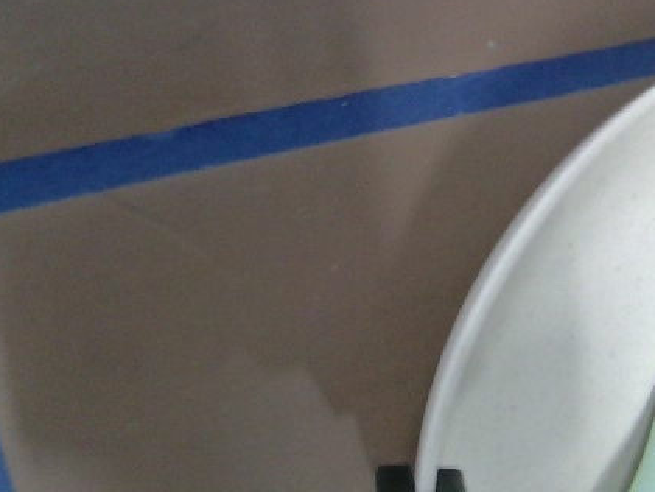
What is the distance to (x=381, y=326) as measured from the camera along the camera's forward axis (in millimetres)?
197

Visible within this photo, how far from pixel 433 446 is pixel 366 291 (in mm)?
44

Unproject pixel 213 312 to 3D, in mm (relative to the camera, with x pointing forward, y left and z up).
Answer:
(181, 28, -16)

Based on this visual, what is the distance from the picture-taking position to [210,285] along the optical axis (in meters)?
0.18

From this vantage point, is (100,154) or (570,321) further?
(570,321)

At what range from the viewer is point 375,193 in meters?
0.19

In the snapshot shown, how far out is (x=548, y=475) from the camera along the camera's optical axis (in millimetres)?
195

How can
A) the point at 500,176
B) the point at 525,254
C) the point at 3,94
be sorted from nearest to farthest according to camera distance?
the point at 3,94 < the point at 525,254 < the point at 500,176

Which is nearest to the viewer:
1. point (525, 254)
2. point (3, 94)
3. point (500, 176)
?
point (3, 94)

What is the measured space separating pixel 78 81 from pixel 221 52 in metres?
0.03

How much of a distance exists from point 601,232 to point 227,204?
95 millimetres

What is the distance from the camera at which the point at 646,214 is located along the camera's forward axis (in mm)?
190

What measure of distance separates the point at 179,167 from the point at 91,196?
0.069 feet

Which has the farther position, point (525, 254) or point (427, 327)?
point (427, 327)

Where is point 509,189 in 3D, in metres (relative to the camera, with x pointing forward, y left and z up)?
(0.203, -0.051, 0.016)

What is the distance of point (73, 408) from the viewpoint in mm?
175

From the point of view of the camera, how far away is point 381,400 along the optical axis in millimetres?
202

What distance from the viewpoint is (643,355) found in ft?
0.66

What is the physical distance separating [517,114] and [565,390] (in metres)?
0.08

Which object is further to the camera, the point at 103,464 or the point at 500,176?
the point at 500,176

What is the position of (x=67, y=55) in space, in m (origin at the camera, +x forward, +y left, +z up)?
(0.161, 0.056, 0.041)

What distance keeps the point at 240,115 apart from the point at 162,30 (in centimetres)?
2.5

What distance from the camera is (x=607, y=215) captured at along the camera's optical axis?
185 mm
